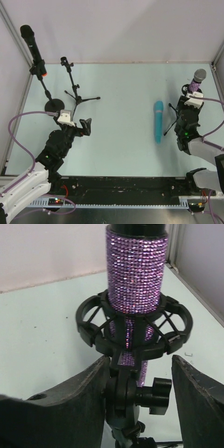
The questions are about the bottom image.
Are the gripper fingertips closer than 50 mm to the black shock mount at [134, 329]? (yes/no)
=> Yes
